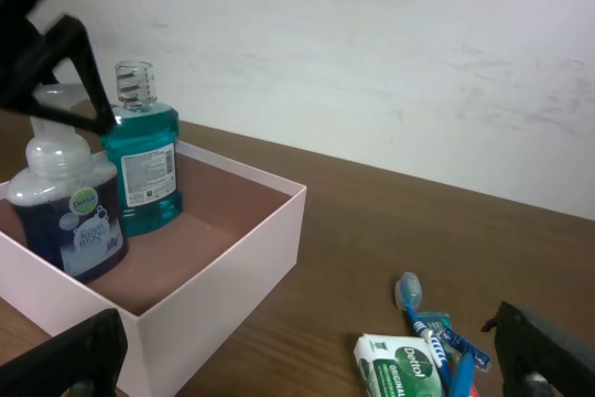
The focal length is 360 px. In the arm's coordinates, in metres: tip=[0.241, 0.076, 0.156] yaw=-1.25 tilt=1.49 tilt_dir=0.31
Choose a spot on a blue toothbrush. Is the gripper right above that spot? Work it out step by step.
Blue toothbrush: pixel (408, 290)
Going straight down, the gripper lands: below the picture
Error right in the picture ≈ 0.119 m
Error up in the picture ≈ 0.181 m
Picture right, in the arm's axes = (cos(yaw), sin(yaw)) = (cos(-1.25), sin(-1.25)) = (0.315, -0.949)
Picture up, in the arm's axes = (-sin(yaw), cos(yaw)) = (0.949, 0.315)
Move = error right × picture right + error up × picture up = 0.119 × (0.315, -0.949) + 0.181 × (0.949, 0.315) = (0.209, -0.056) m
New position = tip + move = (0.241, 0.076) + (0.209, -0.056) = (0.450, 0.020) m
Length of the move = √(0.209² + (-0.056)²) = 0.216 m
Lined up (within 0.02 m)? 0.216 ≥ 0.02, so no
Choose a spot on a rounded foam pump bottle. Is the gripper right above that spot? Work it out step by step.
Rounded foam pump bottle: pixel (63, 194)
Going straight down, the gripper lands: below the picture
Error right in the picture ≈ -0.164 m
Error up in the picture ≈ 0.159 m
Picture right, in the arm's axes = (cos(yaw), sin(yaw)) = (cos(-1.25), sin(-1.25)) = (0.315, -0.949)
Picture up, in the arm's axes = (-sin(yaw), cos(yaw)) = (0.949, 0.315)
Move = error right × picture right + error up × picture up = -0.164 × (0.315, -0.949) + 0.159 × (0.949, 0.315) = (0.099, 0.206) m
New position = tip + move = (0.241, 0.076) + (0.099, 0.206) = (0.340, 0.282) m
Length of the move = √(0.099² + 0.206²) = 0.229 m
Lined up (within 0.02 m)? 0.229 ≥ 0.02, so no
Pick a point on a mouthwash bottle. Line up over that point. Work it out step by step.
Mouthwash bottle: pixel (139, 143)
Going straight down, the gripper lands: below the picture
Error right in the picture ≈ -0.143 m
Error up in the picture ≈ 0.248 m
Picture right, in the arm's axes = (cos(yaw), sin(yaw)) = (cos(-1.25), sin(-1.25)) = (0.315, -0.949)
Picture up, in the arm's axes = (-sin(yaw), cos(yaw)) = (0.949, 0.315)
Move = error right × picture right + error up × picture up = -0.143 × (0.315, -0.949) + 0.248 × (0.949, 0.315) = (0.190, 0.214) m
New position = tip + move = (0.241, 0.076) + (0.190, 0.214) = (0.431, 0.290) m
Length of the move = √(0.190² + 0.214²) = 0.286 m
Lined up before the move (within 0.02 m)? 0.286 ≥ 0.02, so no
